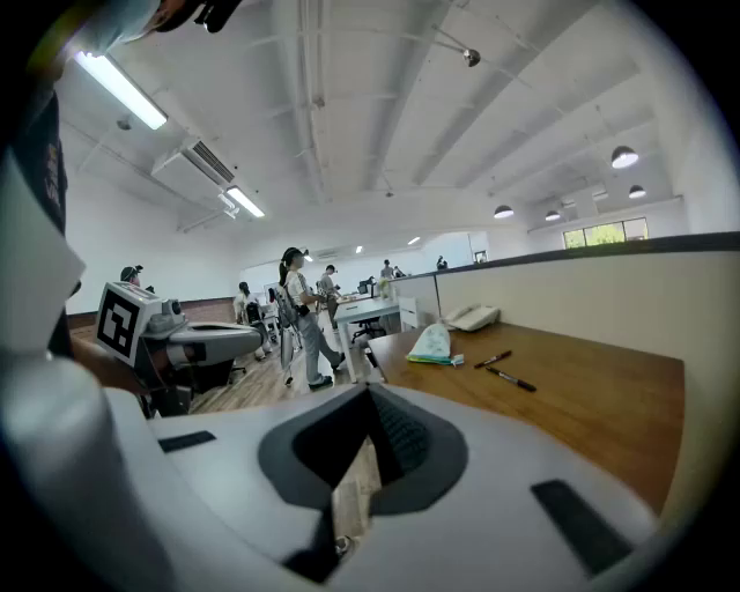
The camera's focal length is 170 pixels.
Checking: how far is the pouch near (x=433, y=343) from my camera right now, in metres?
Answer: It's about 0.58 metres away.
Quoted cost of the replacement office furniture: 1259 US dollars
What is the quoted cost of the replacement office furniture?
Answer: 1259 US dollars
Depth estimate for the point at (x=309, y=155), please. Report lengths in metres.
Answer: The depth is 2.33 metres.
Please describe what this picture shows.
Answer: The picture shows a fisheye view of a bright, open office in which several people are standing, with a gripper in the foreground and a wooden desk holding a few small items on the right.
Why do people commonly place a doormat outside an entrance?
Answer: A doormat allows people to wipe dirt and moisture from their shoes before they enter.
Can you tell how far the point at (x=400, y=150) is from the camera, in metres?
Answer: The camera is 2.77 metres from the point at (x=400, y=150).
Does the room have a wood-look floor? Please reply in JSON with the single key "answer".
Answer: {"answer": "yes"}
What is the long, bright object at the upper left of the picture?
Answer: It is a fluorescent-style ceiling light.
